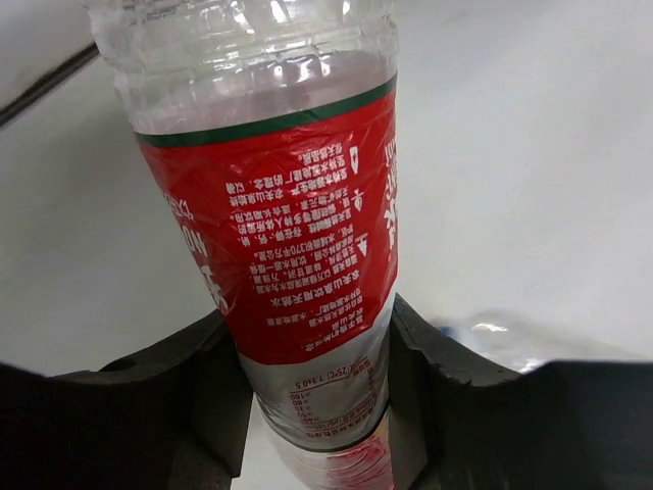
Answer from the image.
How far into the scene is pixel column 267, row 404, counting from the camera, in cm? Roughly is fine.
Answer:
11cm
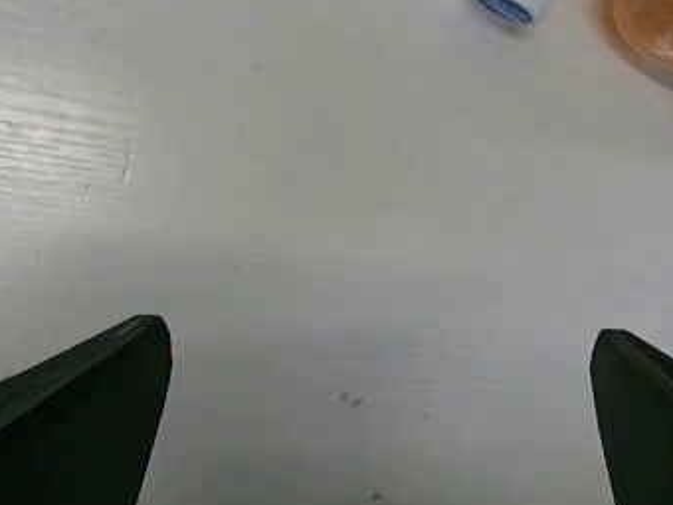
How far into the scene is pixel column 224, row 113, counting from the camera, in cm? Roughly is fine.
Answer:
28cm
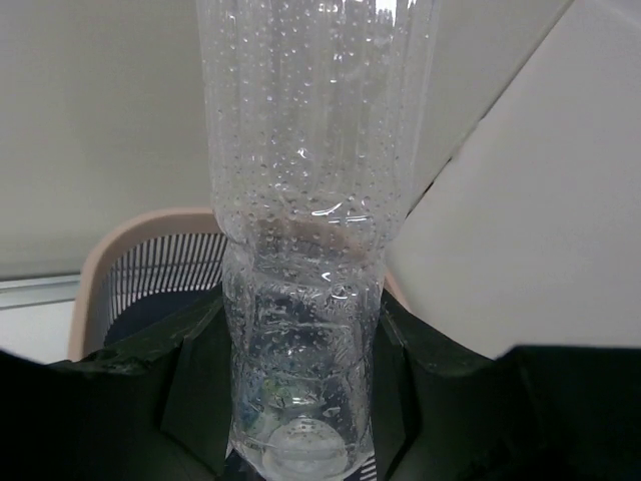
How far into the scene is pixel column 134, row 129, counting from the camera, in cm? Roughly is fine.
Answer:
43cm
